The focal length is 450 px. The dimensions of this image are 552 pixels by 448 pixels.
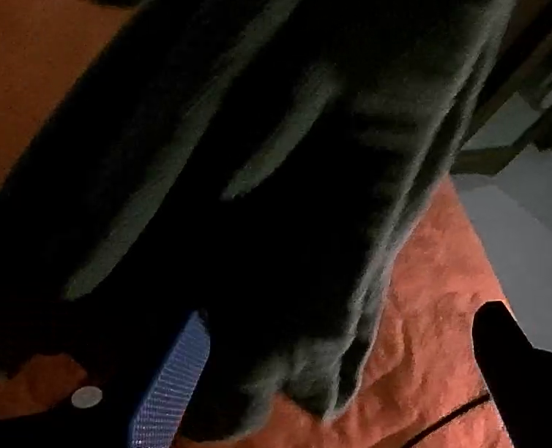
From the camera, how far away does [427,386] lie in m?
0.59

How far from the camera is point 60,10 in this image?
624mm

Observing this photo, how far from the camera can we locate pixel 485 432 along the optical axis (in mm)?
573

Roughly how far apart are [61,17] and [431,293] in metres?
0.75

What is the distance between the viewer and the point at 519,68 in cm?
135.5

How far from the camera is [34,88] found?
0.54 metres

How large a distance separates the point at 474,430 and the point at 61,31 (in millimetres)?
869

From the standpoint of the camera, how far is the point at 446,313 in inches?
26.66

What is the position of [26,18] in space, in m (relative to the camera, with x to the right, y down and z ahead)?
(-0.412, -0.310, 0.587)

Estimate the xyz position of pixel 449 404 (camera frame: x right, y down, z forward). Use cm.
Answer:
(24.2, 27.0, 58.6)

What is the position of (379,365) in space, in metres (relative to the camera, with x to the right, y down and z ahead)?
(0.136, 0.195, 0.585)

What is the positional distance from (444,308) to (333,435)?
0.30 meters

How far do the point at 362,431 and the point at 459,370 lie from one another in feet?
0.67

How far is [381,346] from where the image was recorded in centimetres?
60.4

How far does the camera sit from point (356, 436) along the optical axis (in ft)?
1.68

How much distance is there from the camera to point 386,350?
1.971ft
